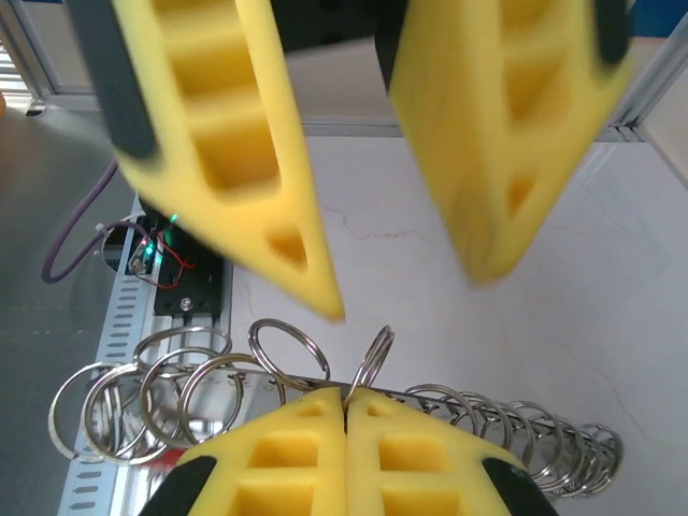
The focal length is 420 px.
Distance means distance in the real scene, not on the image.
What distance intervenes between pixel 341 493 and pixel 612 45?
0.076 m

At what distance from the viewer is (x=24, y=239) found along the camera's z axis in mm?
486

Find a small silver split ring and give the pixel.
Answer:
[373, 355]

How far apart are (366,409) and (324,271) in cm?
3.2

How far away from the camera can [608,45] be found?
6.3cm

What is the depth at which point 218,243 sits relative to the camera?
0.063 meters

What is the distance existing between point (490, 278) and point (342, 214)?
19.51 inches

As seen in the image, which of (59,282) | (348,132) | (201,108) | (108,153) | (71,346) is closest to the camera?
(201,108)

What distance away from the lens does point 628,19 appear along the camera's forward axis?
0.209ft

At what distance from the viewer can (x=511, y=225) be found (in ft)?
0.218

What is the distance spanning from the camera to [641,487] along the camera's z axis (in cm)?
40.0

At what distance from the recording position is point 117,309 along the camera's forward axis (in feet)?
1.472

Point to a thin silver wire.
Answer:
(297, 378)

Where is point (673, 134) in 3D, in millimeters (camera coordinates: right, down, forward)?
(586, -218, 740)

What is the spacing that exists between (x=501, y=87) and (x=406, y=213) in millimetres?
520

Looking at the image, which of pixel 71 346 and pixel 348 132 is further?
pixel 348 132

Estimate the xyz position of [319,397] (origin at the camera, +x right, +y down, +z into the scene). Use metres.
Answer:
(-0.004, 0.028, 0.085)

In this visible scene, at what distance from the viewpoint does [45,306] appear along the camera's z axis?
0.441 metres

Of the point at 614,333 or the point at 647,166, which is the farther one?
the point at 647,166
